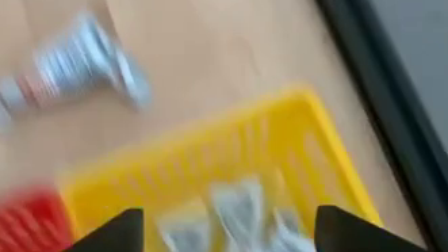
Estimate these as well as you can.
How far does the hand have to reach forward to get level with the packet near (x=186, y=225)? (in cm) 9.1 centimeters or so.
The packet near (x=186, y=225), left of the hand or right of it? I'd say left.
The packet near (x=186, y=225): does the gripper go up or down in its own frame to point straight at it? You'd move down.
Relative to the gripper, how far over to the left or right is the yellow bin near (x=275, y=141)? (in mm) About 31 millimeters to the right, I think.
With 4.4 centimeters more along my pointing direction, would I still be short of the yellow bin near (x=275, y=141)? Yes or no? yes
